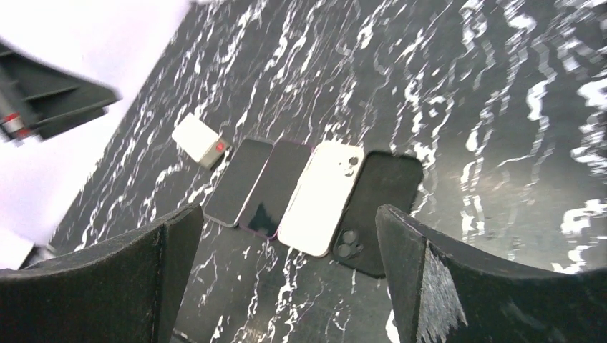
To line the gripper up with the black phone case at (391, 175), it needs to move 11.9 centimetres to the right.
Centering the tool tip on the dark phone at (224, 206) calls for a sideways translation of 11.4 centimetres to the left.
